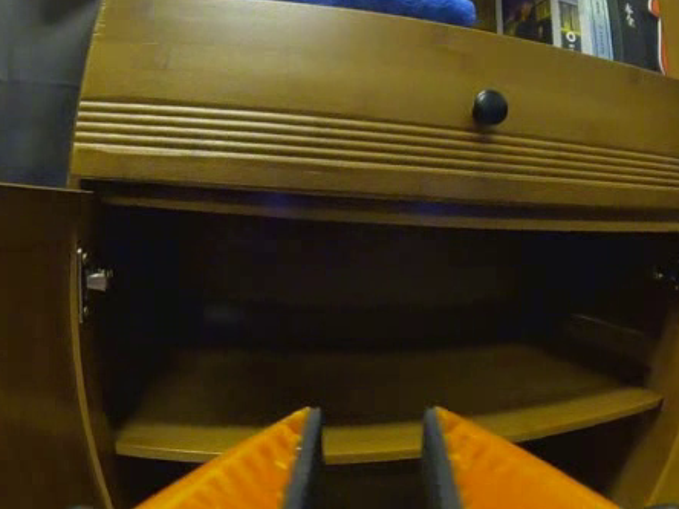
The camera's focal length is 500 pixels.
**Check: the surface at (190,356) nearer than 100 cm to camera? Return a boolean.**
True

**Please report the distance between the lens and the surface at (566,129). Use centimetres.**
About 31.6 cm.

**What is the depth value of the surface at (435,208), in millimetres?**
About 310 mm.

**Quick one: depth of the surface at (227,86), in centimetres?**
About 27.6 cm.

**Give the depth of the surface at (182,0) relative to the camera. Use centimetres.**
About 26.4 cm.

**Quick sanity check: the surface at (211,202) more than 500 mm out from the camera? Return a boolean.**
False

